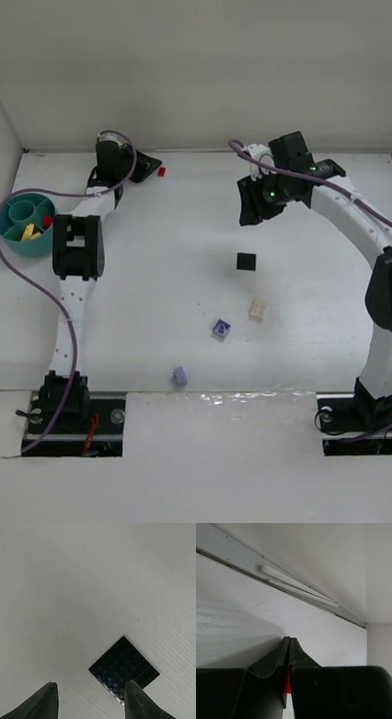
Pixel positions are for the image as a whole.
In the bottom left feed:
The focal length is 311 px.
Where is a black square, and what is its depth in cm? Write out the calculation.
Location: (124, 669)
Endpoints: (105, 688), (141, 655)
Apparent size = sqrt((141 - 105)^2 + (688 - 655)^2) = 49 px
Actual size ≈ 4.7 cm
Distance = focal length * actual size / apparent size = 311 * 4.7 / 49 = 29.8 cm
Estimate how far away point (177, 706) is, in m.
0.281
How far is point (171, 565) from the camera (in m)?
0.257
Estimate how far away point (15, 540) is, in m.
0.287
